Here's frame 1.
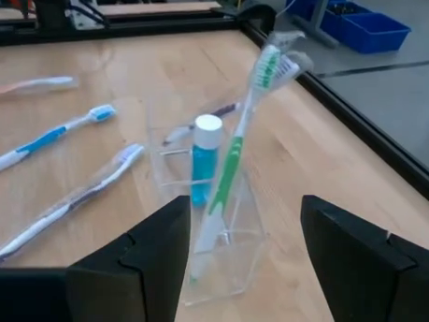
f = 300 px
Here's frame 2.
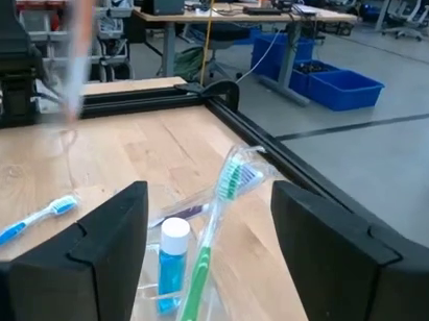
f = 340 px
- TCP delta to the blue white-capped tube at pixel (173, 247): Left 1cm; down 12cm; forward 12cm.
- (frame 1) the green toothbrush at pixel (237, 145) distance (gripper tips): 11cm.
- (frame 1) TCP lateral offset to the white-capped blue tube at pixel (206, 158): Left 2cm.
